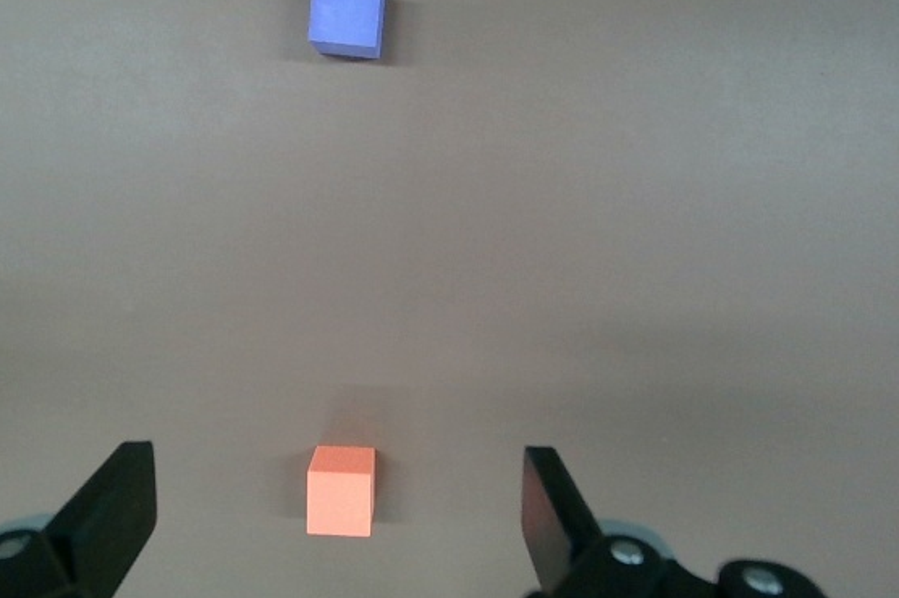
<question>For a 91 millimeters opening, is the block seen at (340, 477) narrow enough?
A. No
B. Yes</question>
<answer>B</answer>
